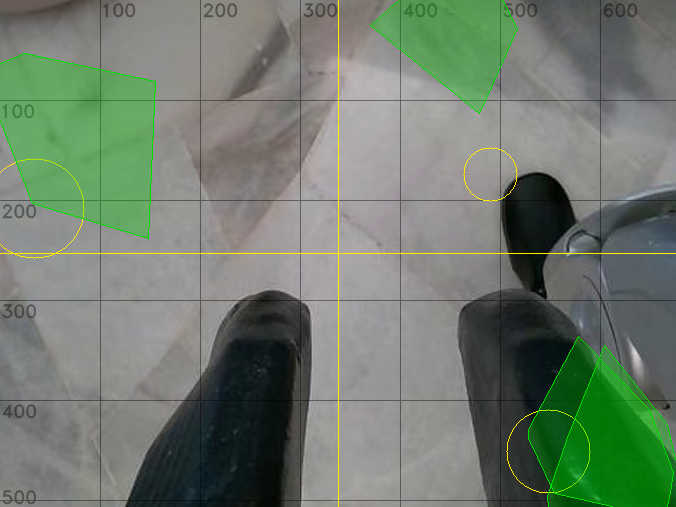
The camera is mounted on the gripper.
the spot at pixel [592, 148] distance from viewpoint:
59.1 centimeters.
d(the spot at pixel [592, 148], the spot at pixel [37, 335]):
69.1 centimeters.
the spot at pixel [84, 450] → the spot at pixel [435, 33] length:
65.5 centimeters.
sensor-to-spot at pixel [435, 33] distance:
61.4 centimeters.
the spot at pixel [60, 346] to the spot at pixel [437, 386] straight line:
47.0 centimeters.
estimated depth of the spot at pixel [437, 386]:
63.5 centimeters.
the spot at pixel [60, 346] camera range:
72.0 centimeters.
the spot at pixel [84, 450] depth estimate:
72.3 centimeters.
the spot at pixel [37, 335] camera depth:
72.6 centimeters.
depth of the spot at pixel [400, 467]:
64.1 centimeters.
